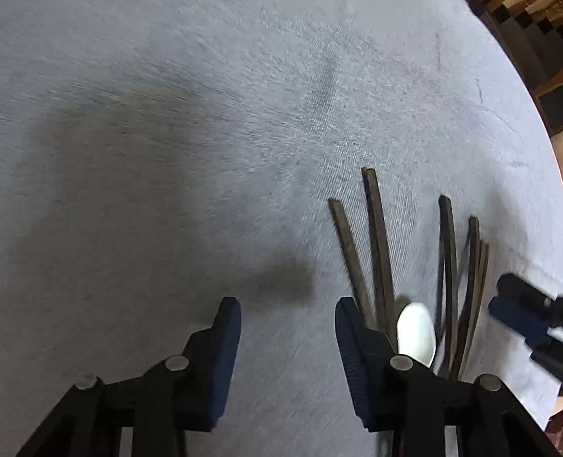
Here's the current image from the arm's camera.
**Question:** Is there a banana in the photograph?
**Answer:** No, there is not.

**Question:** Who's farther from the camera here, the spot at pixel [223, 114] or the spot at pixel [546, 243]?
**Answer:** spot at pixel [546, 243]

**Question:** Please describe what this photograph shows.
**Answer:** The photograph shows several slender dark sticks and a white, rounded object near a grey, cloth-like surface, with black gripper parts along the lower edge.

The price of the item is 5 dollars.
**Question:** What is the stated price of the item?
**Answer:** The stated price of the item is 5 dollars.

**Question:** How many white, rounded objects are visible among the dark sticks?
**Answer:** There is one white, rounded object among the dark sticks.

